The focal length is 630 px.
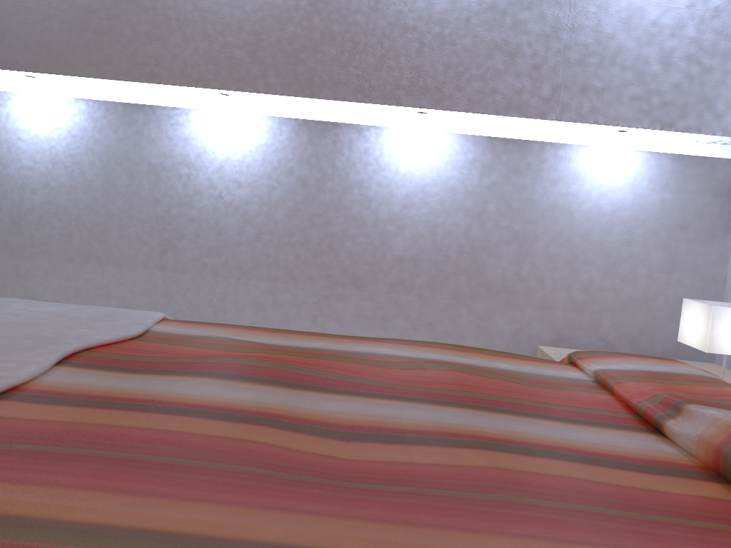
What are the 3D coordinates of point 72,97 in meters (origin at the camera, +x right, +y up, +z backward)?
(-1.47, 0.88, -3.17)

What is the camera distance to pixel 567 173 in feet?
10.2

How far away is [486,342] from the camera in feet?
10.5

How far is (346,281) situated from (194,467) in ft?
7.83

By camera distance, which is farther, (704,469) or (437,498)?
(704,469)

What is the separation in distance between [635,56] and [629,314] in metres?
1.23

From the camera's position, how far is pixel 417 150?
3137mm

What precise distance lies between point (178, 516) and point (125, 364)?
698 millimetres

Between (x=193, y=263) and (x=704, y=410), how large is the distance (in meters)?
2.56

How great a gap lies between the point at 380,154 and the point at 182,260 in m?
1.14

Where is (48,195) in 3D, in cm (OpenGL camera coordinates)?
(-161, 40, -321)

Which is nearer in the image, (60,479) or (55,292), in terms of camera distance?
(60,479)

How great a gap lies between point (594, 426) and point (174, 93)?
265 centimetres

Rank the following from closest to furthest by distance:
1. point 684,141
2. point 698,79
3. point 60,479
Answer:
point 60,479, point 698,79, point 684,141

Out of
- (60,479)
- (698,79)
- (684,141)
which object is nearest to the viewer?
(60,479)

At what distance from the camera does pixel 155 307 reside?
3.24 meters

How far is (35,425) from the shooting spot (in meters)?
0.93

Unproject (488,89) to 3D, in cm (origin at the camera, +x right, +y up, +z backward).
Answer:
(56, 84, -289)

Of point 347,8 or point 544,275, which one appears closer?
point 347,8

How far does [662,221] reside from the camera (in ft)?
10.3

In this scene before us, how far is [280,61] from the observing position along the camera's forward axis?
2.90 m

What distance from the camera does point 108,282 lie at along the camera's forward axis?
10.6 feet

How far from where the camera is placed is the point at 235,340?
1642 millimetres
